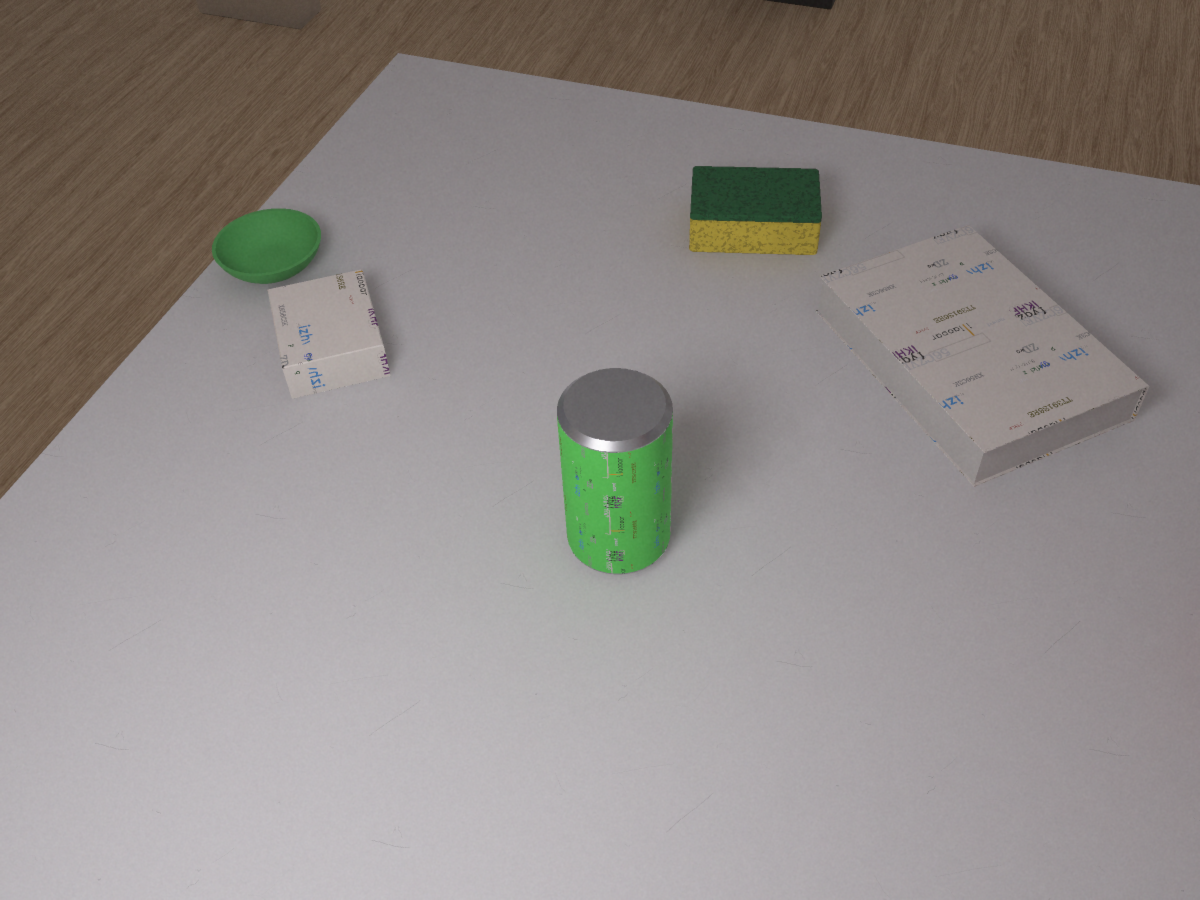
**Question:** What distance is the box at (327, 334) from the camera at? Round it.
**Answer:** The camera is 34 inches from the box at (327, 334).

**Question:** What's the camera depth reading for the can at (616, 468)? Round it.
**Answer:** The depth is 26 inches.

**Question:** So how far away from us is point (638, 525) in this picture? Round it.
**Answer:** I'd say 28 inches.

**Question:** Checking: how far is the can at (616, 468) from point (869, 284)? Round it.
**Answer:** My estimate is 12 inches.

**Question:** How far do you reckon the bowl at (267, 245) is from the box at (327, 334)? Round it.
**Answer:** Straight line: 6 inches.

